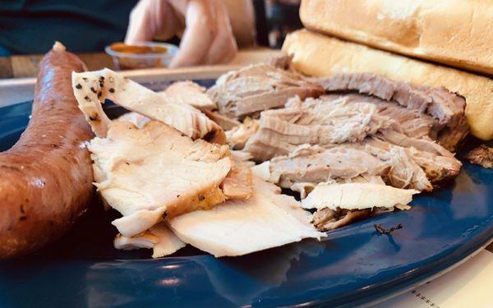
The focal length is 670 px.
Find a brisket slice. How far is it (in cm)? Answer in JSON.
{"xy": [409, 99], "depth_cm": 40.4}
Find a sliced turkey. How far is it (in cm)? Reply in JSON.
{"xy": [157, 173], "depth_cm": 32.5}
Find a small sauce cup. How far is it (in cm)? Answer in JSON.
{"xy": [141, 55], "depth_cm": 61.2}
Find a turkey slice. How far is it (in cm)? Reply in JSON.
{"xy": [246, 224], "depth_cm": 30.5}
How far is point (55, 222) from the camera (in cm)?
28.6
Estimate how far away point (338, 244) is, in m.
0.30
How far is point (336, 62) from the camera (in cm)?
49.8
